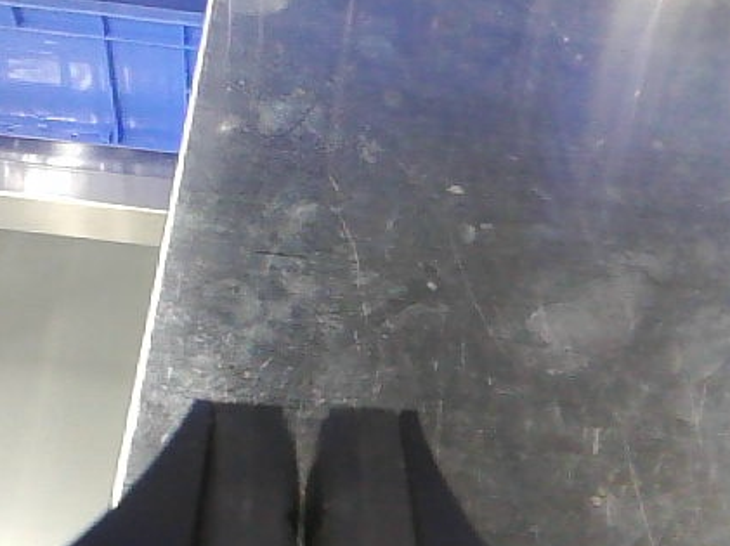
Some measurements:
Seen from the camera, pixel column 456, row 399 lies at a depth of 25.4cm.
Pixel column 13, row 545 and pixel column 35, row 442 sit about 12.6cm from each other.
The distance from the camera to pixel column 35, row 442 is 104.5cm.
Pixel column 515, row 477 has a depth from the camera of 24.4cm.
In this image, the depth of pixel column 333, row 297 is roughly 26.7cm.
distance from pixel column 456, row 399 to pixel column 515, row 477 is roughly 2.7cm
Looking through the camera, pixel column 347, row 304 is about 26.6cm away.
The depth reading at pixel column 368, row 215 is 28.6cm.
